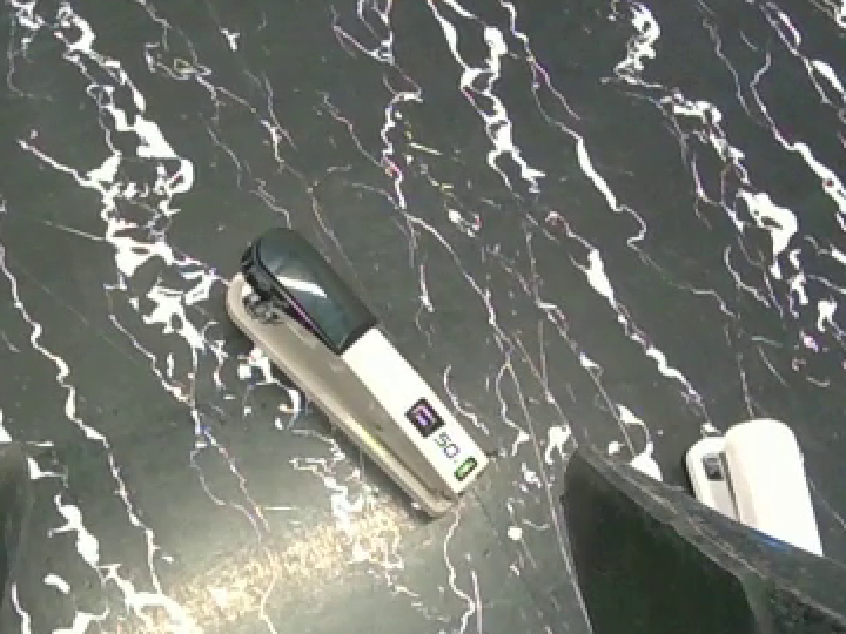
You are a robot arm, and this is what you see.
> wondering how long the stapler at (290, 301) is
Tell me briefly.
It's 5.7 in long.
